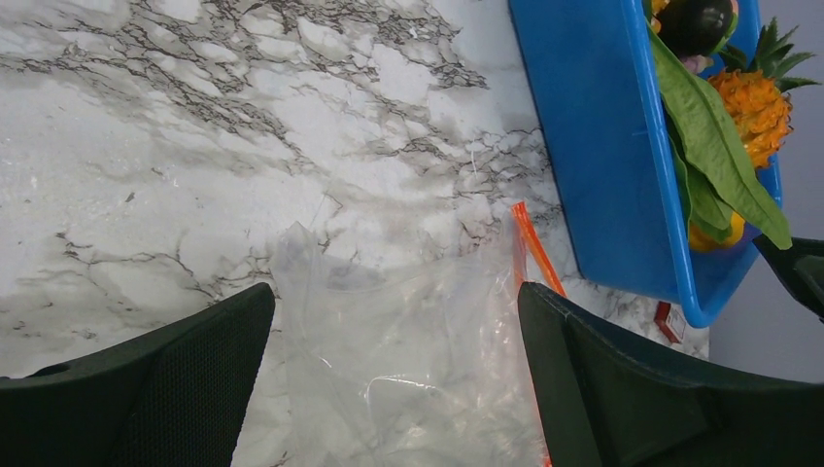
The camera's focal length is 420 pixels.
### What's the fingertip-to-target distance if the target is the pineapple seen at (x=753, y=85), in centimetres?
43.0cm

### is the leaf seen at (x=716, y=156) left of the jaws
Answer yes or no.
no

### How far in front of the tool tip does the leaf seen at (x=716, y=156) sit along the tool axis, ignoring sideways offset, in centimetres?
18.4cm

